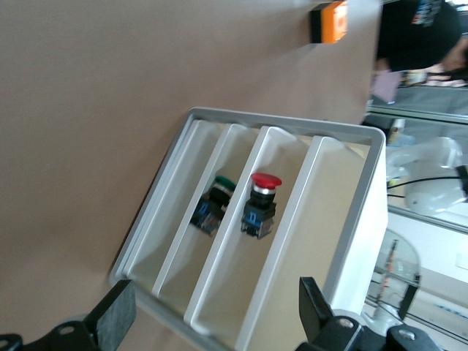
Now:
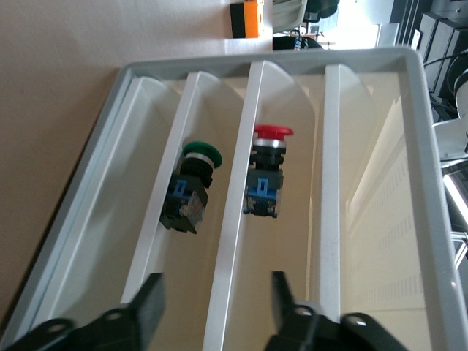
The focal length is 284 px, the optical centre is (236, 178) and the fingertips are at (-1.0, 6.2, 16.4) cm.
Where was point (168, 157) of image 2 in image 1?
[200, 185]
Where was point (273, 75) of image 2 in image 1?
[278, 136]
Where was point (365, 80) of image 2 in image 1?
[351, 146]
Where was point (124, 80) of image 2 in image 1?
[187, 122]
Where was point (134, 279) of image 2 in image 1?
[168, 259]
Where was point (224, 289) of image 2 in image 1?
[205, 279]
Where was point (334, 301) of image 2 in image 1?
[257, 306]
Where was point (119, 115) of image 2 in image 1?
[181, 148]
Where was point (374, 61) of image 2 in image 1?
[352, 137]
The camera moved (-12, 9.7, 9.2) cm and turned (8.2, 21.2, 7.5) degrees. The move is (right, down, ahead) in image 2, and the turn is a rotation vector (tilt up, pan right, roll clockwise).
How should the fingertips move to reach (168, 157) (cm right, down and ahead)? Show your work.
In image 1: (200, 185)
Lens distortion: small
Without the rotation = (200, 185) rotated by (-8.2, -21.2, -7.5) degrees = (85, 243)
Parallax in y = 243 - 157 = 86 px
Pixels from centre = 243 - 178 = 65 px
Depth = (focal length * move down - pixels from centre * move ahead) / parallax = (284 * 9.7 - 65 * 9.2) / 86 = (2754.8 - 598) / 86 = 2156.8 / 86 = 25.1 cm
Right of the camera = (x - centre x) * depth / focal length = (168 - 236) * 25.1 / 284 = -6.0 cm
Down from the camera = (y - centre y) * depth / focal length = (157 - 178) * 25.1 / 284 = -1.9 cm
From the fingertips = (right, down, depth) - fingertips = (-6.0, -1.9, 25.1) - (-1.0, 6.2, 16.4) = (-5.0, -8.1, 8.7) cm
Would the fingertips close on that exact spot? no
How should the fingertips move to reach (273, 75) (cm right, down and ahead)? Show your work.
In image 1: (278, 136)
Lens distortion: small
Without the rotation = (278, 136) rotated by (-8.2, -21.2, -7.5) degrees = (169, 179)
Parallax in x = 169 - 273 = -104 px
Pixels from centre = 169 - 236 = -67 px
Depth = (focal length * move right - pixels from centre * move ahead) / parallax = (284 * (-12) - (-67) * 9.2) / (-104) = (-3408 - (-616.4)) / (-104) = -2791.6 / (-104) = 26.8 cm
Right of the camera = (x - centre x) * depth / focal length = (273 - 236) * 26.8 / 284 = 3.5 cm
Down from the camera = (y - centre y) * depth / focal length = (75 - 178) * 26.8 / 284 = -9.7 cm
From the fingertips = (right, down, depth) - fingertips = (3.5, -9.7, 26.8) - (-1.0, 6.2, 16.4) = (4.5, -15.9, 10.4) cm
Would the fingertips close on that exact spot? no
